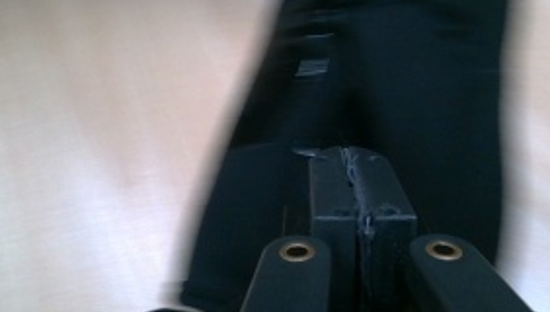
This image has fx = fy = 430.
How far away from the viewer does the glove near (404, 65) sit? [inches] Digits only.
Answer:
5.9
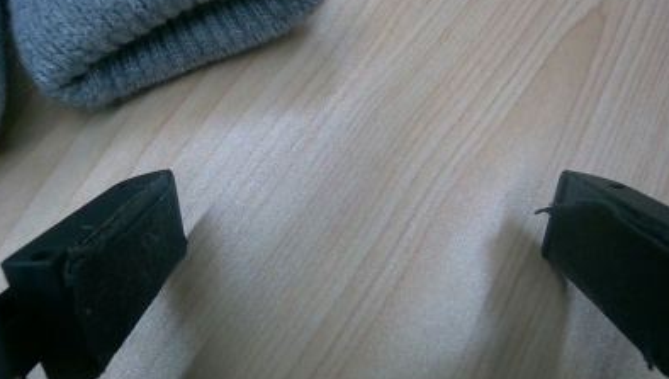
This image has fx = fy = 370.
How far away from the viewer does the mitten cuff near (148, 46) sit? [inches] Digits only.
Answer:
4.2
